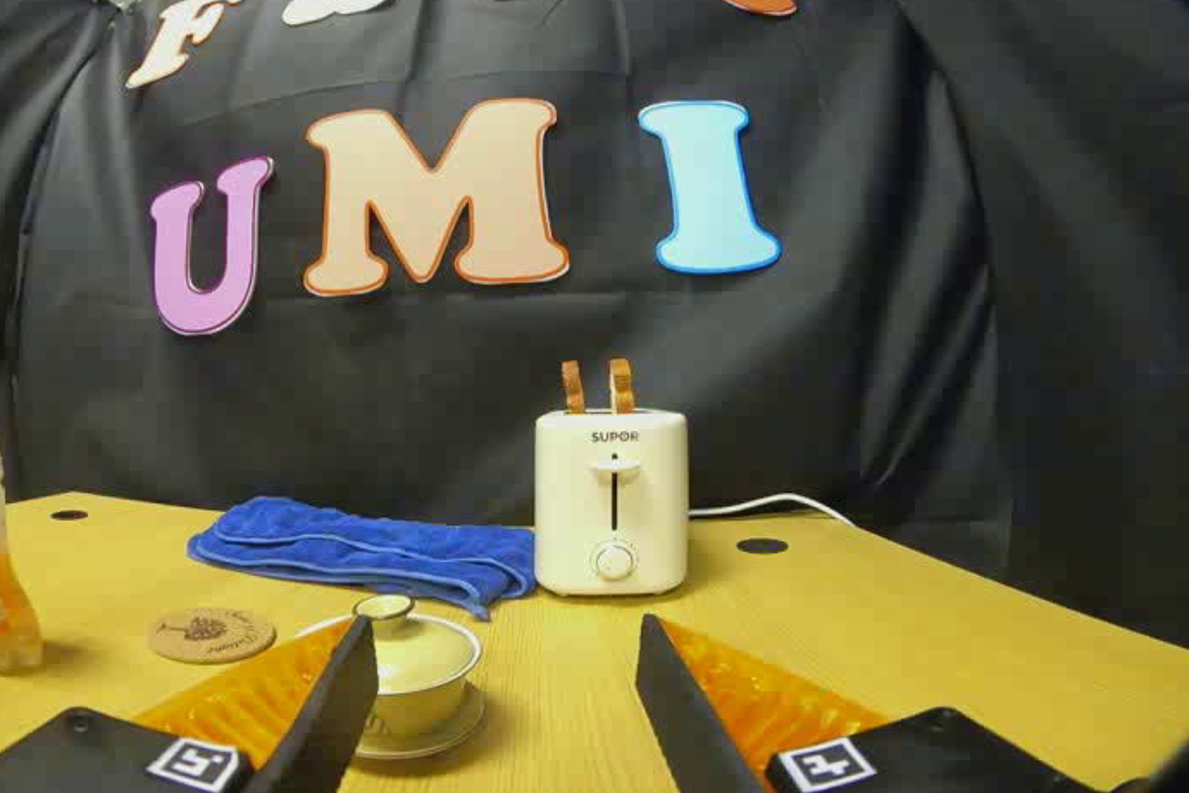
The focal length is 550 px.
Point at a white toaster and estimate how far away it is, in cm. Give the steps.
Location: (609, 500)
Endpoints: (535, 502), (688, 502)
Apparent size = 688 - 535 = 153 px
Real size: about 12.9 cm
Depth = focal length * real size / apparent size = 550 * 12.9 / 153 = 46.4 cm
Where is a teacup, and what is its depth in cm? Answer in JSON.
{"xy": [417, 668], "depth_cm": 20.7}
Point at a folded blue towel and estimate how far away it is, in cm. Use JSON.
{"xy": [362, 550], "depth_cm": 49.0}
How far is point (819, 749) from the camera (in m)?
0.064
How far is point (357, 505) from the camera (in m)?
0.769
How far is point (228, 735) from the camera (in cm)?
7.5
